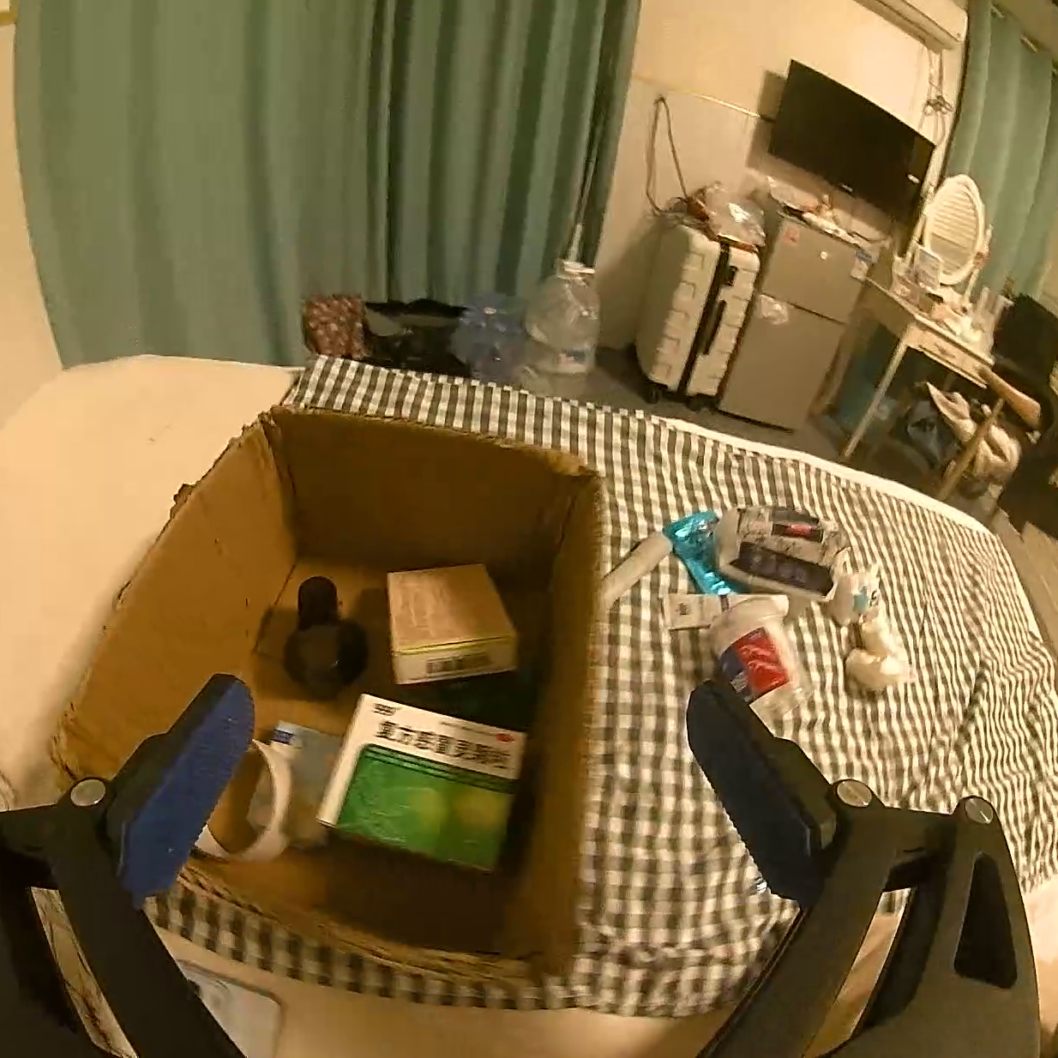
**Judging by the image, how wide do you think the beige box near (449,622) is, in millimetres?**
74 mm

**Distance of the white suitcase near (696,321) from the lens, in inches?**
61.8 in

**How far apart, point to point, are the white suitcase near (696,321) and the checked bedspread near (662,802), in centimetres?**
166.3 cm

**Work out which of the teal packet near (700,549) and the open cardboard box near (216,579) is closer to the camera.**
The open cardboard box

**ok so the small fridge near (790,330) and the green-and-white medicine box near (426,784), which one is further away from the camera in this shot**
The small fridge

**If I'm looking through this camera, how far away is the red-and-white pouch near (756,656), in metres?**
0.345 m

